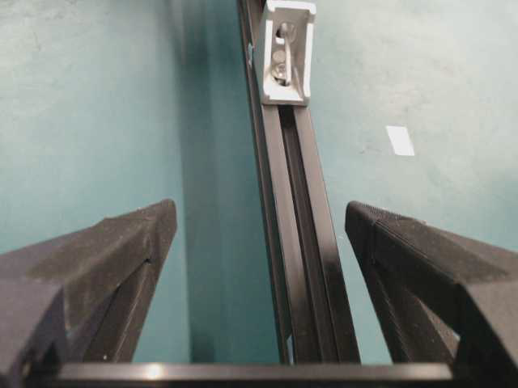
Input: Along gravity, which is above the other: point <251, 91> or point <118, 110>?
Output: point <251, 91>
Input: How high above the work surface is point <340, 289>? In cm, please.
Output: approximately 4.2 centimeters
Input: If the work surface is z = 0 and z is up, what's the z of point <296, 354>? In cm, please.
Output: approximately 3.9 centimeters
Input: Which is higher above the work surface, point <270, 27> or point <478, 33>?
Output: point <270, 27>
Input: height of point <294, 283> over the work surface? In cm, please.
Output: approximately 3.8 centimeters
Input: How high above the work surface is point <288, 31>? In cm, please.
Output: approximately 5.1 centimeters
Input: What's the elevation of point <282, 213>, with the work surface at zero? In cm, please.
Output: approximately 3.8 centimeters
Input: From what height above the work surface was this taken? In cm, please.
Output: approximately 17.9 centimeters
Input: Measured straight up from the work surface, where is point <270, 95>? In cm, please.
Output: approximately 4.0 centimeters
